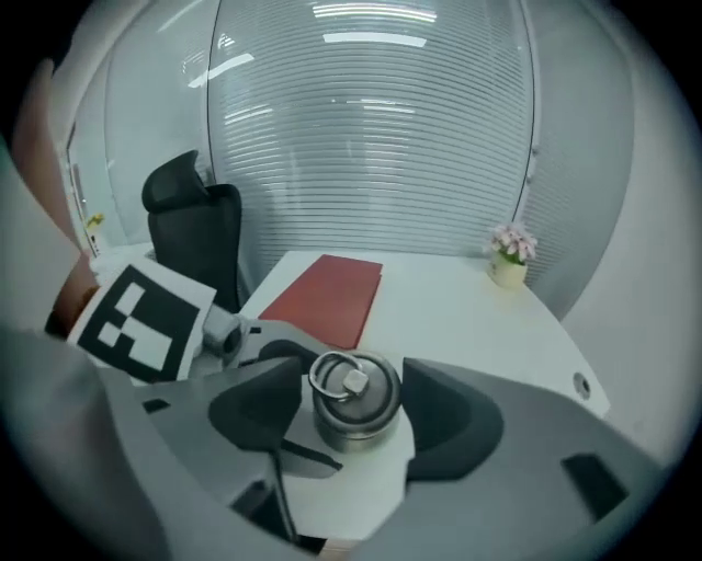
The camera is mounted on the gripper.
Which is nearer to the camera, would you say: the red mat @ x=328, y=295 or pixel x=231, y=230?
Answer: The red mat @ x=328, y=295
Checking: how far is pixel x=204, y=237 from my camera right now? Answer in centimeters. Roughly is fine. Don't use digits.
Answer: Thirty-eight centimetres
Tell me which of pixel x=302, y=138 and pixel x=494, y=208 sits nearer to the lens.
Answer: Pixel x=302, y=138
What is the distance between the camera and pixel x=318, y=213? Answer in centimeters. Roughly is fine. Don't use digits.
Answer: Fifty centimetres
